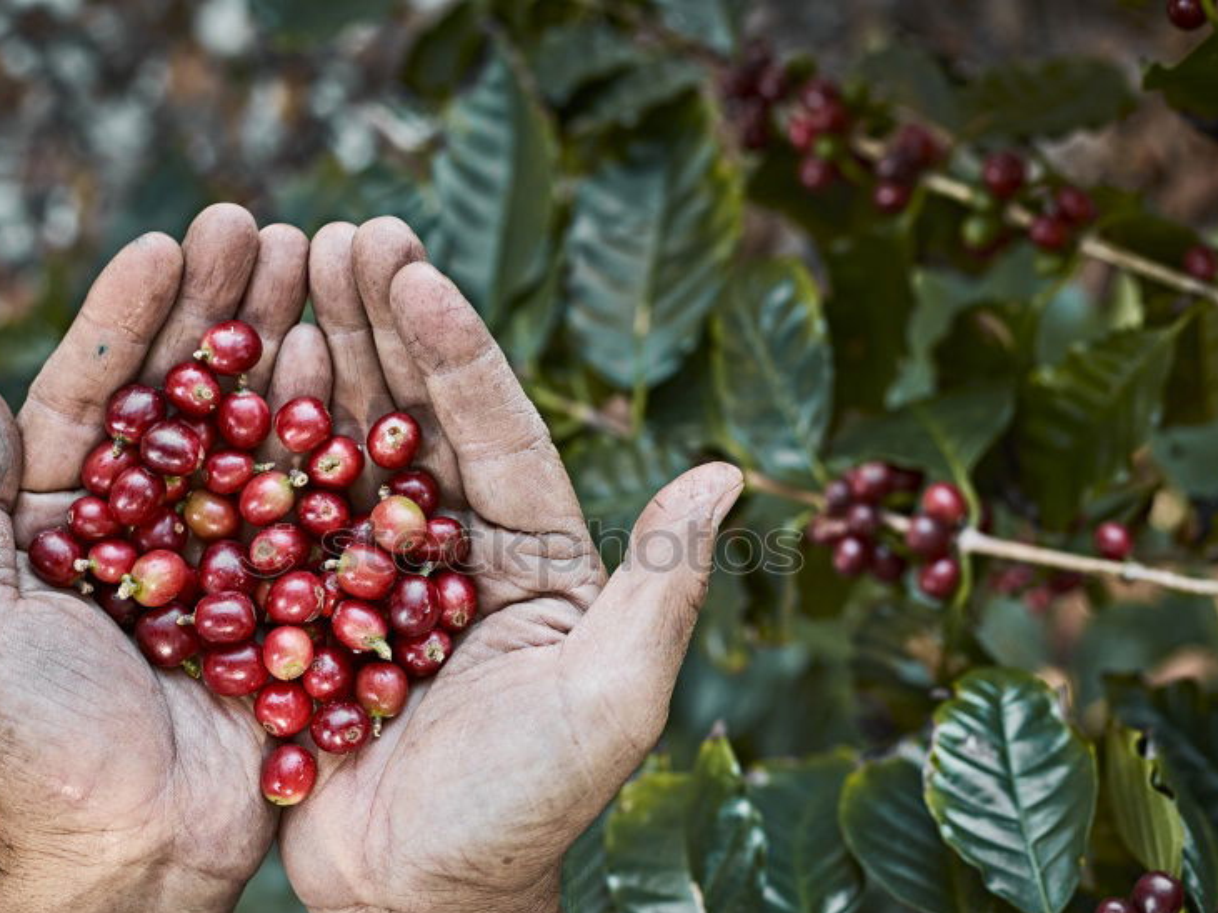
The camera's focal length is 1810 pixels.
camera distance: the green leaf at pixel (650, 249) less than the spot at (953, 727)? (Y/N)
N
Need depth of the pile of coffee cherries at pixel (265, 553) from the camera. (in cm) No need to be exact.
I'd say 49cm.
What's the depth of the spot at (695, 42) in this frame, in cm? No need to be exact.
Somewhere near 56cm.
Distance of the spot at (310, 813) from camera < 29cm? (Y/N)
N
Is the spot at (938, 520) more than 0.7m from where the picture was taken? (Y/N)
N
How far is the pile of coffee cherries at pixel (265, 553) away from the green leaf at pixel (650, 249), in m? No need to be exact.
0.14m or so.
